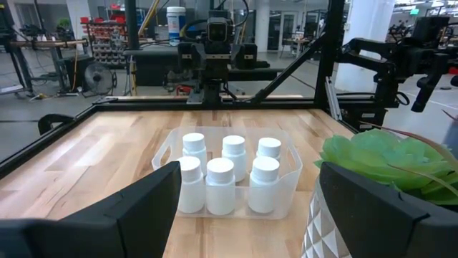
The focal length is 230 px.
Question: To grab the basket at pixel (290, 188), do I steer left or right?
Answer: Right

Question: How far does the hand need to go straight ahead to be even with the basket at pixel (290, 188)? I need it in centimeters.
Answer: 19.3 centimeters

